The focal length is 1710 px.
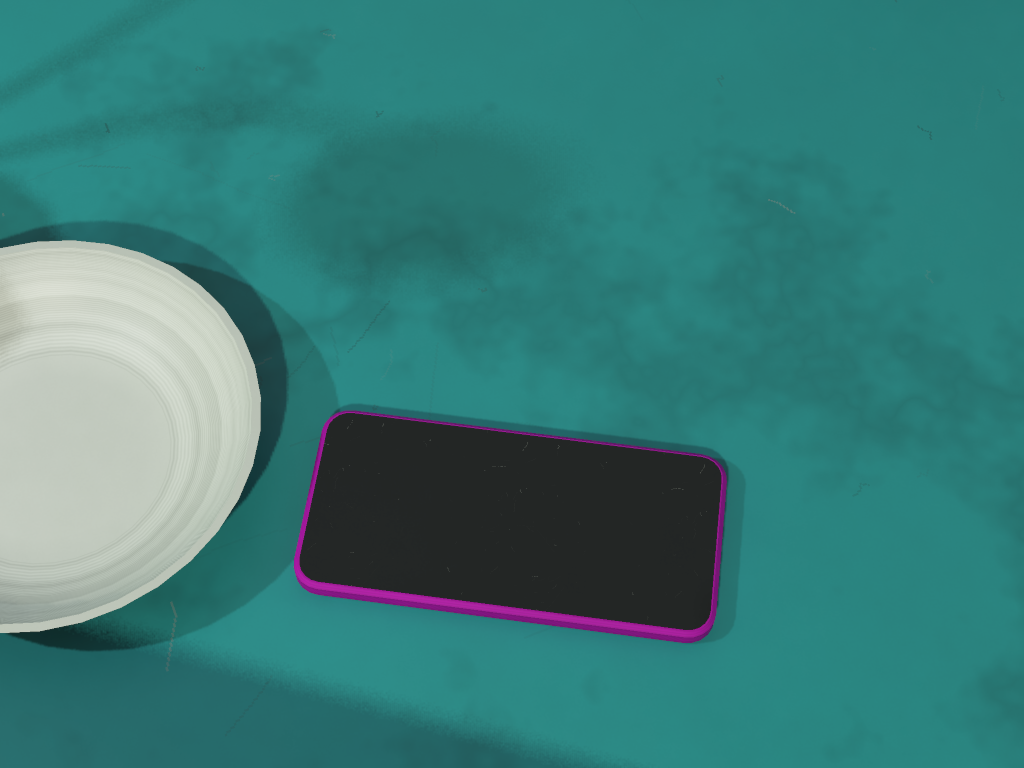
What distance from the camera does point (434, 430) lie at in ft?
1.967

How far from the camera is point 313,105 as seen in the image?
681mm

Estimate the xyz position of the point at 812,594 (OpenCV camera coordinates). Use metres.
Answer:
(0.102, 0.071, 0.579)

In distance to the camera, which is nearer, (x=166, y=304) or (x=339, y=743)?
(x=339, y=743)

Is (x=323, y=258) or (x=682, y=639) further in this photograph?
(x=323, y=258)

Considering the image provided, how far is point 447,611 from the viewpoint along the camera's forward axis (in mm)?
572

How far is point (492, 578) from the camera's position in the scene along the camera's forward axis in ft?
1.876

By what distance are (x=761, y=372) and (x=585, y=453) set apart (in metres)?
0.076

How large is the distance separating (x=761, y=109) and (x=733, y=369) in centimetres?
12.2

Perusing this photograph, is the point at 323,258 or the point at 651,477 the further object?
the point at 323,258

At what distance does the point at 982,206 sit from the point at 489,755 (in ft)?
0.946

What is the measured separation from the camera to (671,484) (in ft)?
1.936

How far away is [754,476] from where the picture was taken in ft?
1.973

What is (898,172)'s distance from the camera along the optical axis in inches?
26.32

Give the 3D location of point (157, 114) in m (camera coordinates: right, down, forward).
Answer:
(-0.140, -0.107, 0.678)

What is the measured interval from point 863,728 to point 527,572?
4.74 inches

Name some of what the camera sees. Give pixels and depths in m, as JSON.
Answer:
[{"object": "phone", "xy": [514, 526], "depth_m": 0.581}]

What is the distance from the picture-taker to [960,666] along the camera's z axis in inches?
22.34
